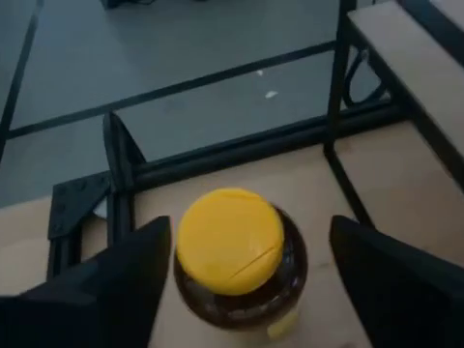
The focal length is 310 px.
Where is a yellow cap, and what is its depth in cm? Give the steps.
Location: (230, 231)
Endpoints: (230, 188), (230, 294)
Span in pixels = 294 − 188 = 106 px
Physical span ≈ 3.3 cm
Depth = focal length × physical span / span in pixels = 310 × 3.3 / 106 = 9.7 cm
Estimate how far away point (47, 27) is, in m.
2.239
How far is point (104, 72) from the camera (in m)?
1.832
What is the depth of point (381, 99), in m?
0.319
